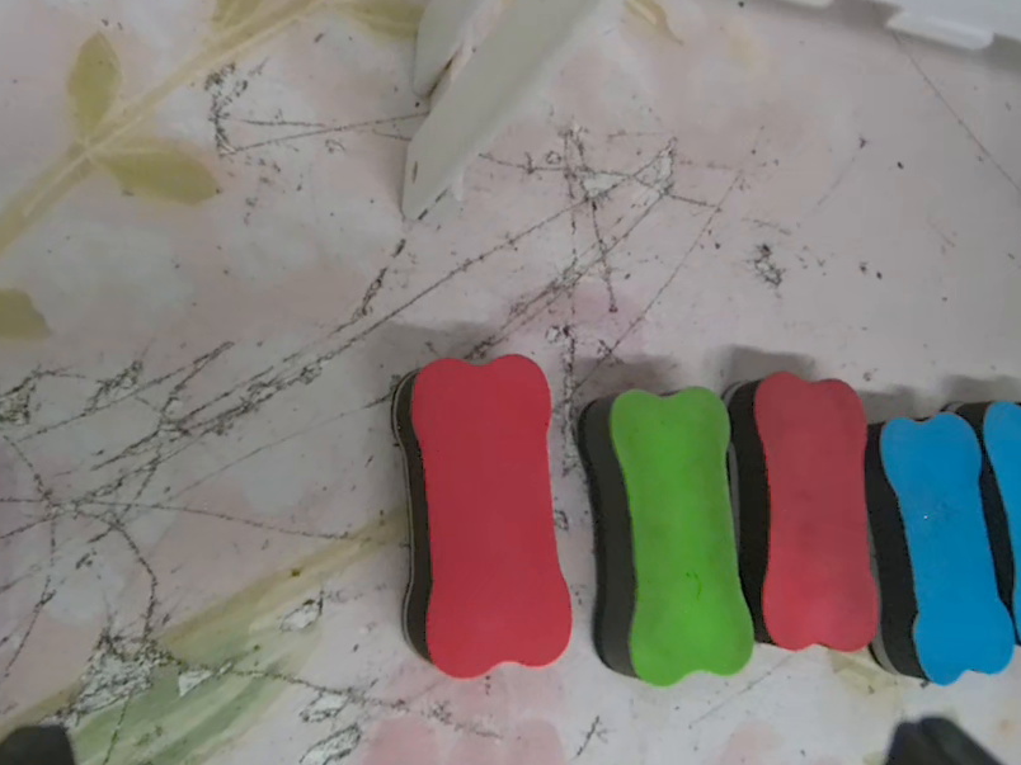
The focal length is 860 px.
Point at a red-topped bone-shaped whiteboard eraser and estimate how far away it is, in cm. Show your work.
Location: (484, 607)
Endpoints: (412, 521), (554, 513)
Size in pixels = √((554 − 412)² + (521 − 513)²) = 142 px
True size ≈ 3.6 cm
Distance from the camera = focal length × true size ÷ size in pixels = 860 × 3.6 ÷ 142 = 21.8 cm
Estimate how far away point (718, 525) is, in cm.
23.0
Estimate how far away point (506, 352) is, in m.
0.24
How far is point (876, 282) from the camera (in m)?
0.29
